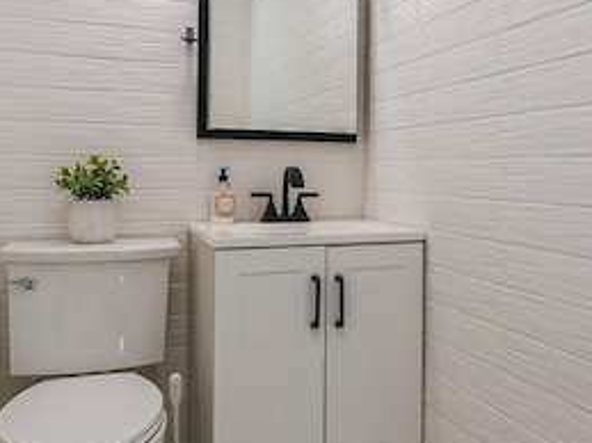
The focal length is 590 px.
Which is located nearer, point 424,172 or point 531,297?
point 531,297

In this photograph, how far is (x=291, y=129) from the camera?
215 cm

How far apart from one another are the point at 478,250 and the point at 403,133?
1.83 feet

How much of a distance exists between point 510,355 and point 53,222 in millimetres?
1470

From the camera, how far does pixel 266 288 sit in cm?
170

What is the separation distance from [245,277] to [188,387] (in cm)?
66

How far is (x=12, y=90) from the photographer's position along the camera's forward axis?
196cm

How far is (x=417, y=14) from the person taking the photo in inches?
73.0

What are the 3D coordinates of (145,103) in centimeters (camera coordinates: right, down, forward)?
(-50, -41, 207)

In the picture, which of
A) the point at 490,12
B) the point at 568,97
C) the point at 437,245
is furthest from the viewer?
the point at 437,245

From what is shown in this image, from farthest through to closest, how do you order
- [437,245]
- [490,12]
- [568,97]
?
1. [437,245]
2. [490,12]
3. [568,97]

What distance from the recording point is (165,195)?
2106 millimetres

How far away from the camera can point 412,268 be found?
183cm

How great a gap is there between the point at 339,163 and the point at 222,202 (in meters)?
0.47

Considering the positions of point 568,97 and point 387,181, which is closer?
point 568,97

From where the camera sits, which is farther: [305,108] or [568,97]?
[305,108]

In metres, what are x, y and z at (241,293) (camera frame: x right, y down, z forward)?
(-0.14, 0.19, 1.69)

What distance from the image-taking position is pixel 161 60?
2.08m

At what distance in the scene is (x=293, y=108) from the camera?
2.15 meters

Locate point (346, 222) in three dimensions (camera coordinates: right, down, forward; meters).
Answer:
(0.20, 0.00, 2.16)

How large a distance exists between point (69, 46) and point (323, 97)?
86 cm

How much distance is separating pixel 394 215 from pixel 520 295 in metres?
0.69

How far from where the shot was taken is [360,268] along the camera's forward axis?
1.77 metres
